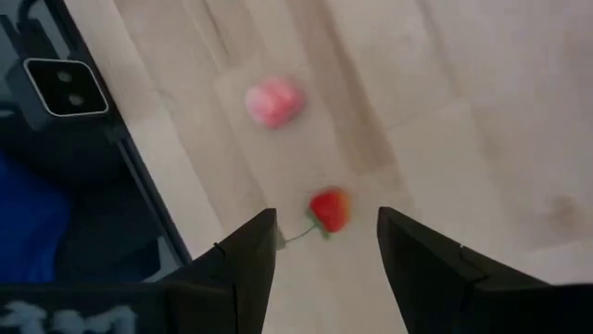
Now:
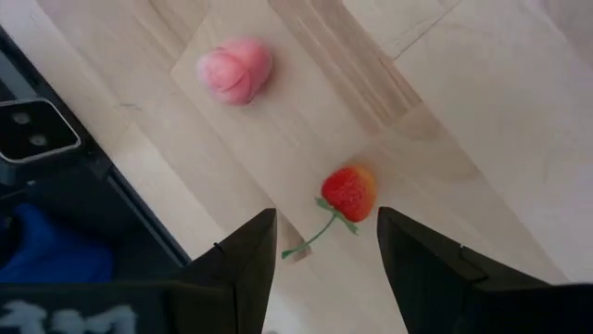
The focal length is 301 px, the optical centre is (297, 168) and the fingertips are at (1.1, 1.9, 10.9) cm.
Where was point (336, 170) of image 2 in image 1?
[324, 191]
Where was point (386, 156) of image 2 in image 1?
[362, 191]
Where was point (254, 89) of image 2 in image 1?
[284, 121]
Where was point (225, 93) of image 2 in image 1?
[263, 117]
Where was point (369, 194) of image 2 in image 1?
[346, 214]
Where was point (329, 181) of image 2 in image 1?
[318, 198]
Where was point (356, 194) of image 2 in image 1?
[336, 212]
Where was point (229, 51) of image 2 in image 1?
[275, 91]
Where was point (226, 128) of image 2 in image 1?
[247, 136]
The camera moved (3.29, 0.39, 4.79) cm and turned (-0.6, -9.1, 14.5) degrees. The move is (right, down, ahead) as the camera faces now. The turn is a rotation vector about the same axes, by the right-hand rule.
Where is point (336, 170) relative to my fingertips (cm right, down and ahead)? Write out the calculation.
In image 1: (324, 191)
Lens distortion: small
Corrected for the turn = (324, 191) rotated by (0.6, 9.1, -14.5) degrees = (377, 175)
Parallax in x = 377 − 336 = 41 px
Pixels from centre = 377 − 297 = 80 px
Depth = (focal length × move right − pixels from centre × move ahead) / parallax = (301 × 3.29 − 80 × 4.79) / 41 = (990.29 − 383.2) / 41 = 607.09 / 41 = 14.8 cm
Right of the camera = (x − centre x) × depth / focal length = (336 − 297) × 14.8 / 301 = 1.9 cm
Down from the camera = (y − centre y) × depth / focal length = (170 − 168) × 14.8 / 301 = 0.1 cm
Offset = (right, down, depth) − fingertips = (1.9, 0.1, 14.8) − (1.1, 1.9, 10.9) = (0.8, -1.8, 3.9) cm
Between the fingers? no
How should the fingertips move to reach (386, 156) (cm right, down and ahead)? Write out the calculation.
In image 1: (362, 191)
Lens distortion: small
Corrected for the turn = (362, 191) rotated by (0.6, 9.1, -14.5) degrees = (417, 165)
Parallax in x = 417 − 386 = 31 px
Pixels from centre = 417 − 297 = 120 px
Depth = (focal length × move right − pixels from centre × move ahead) / parallax = (301 × 3.29 − 120 × 4.79) / 31 = (990.29 − 574.8) / 31 = 415.49 / 31 = 13.4 cm
Right of the camera = (x − centre x) × depth / focal length = (386 − 297) × 13.4 / 301 = 4.0 cm
Down from the camera = (y − centre y) × depth / focal length = (156 − 168) × 13.4 / 301 = -0.5 cm
Offset = (right, down, depth) − fingertips = (4.0, -0.5, 13.4) − (1.1, 1.9, 10.9) = (2.9, -2.4, 2.5) cm
Between the fingers? no
